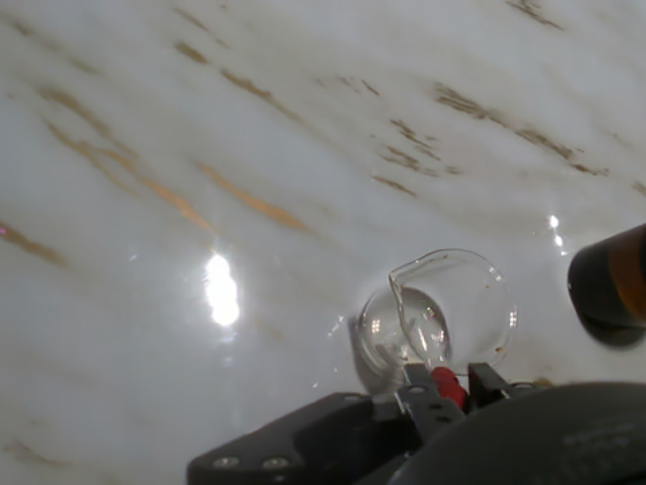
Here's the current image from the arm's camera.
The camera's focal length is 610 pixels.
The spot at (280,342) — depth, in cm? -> 32.4
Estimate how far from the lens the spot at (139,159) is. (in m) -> 0.331
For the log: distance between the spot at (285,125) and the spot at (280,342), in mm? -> 125
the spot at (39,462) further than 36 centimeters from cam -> no
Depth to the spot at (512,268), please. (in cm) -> 36.8
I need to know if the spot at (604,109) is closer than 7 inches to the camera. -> no
